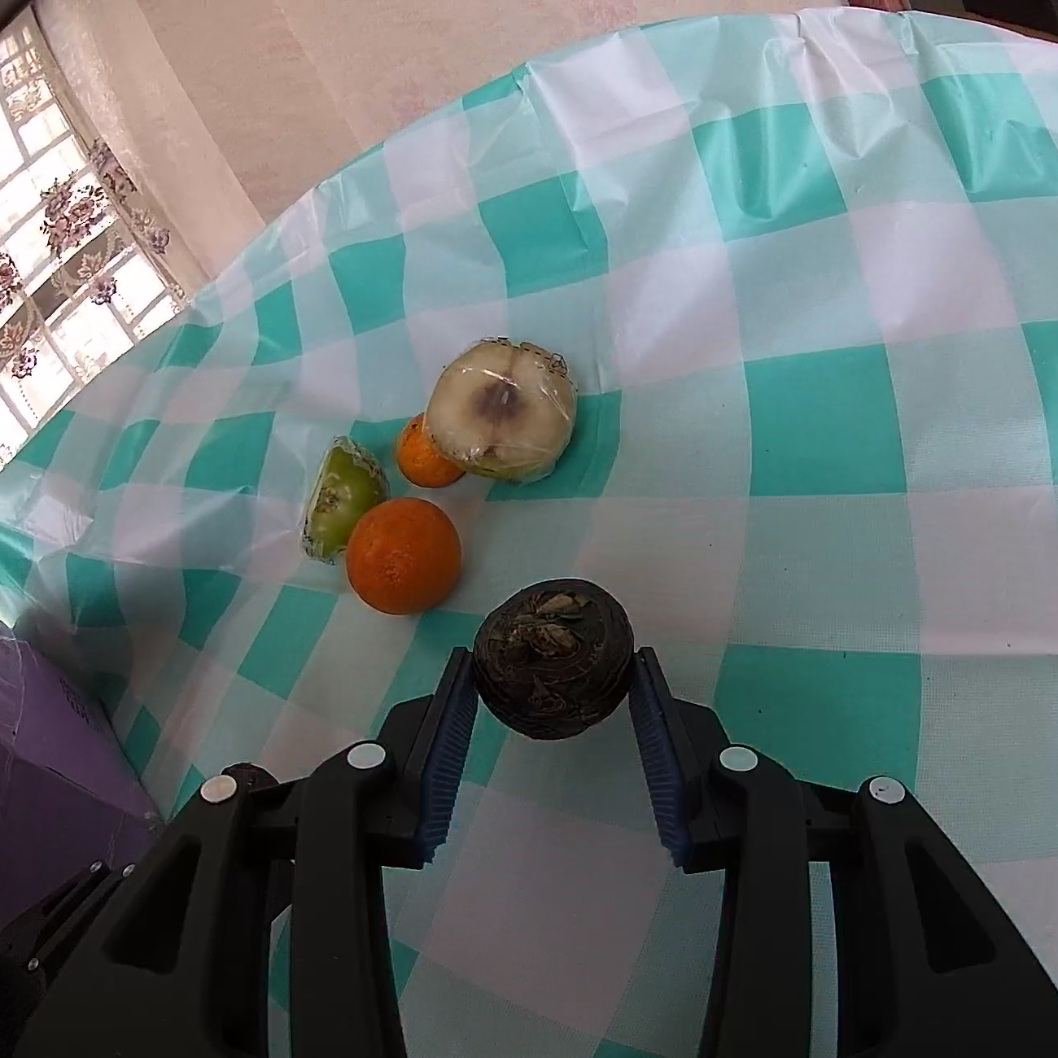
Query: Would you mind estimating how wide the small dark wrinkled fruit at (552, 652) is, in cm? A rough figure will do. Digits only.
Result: 4
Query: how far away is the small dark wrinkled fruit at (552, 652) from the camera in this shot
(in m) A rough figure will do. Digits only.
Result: 0.11
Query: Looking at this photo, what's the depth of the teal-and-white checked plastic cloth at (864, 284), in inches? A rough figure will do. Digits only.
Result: 6
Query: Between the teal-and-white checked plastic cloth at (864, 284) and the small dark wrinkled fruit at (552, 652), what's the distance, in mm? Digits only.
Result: 170
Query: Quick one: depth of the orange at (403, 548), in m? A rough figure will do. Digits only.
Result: 0.17
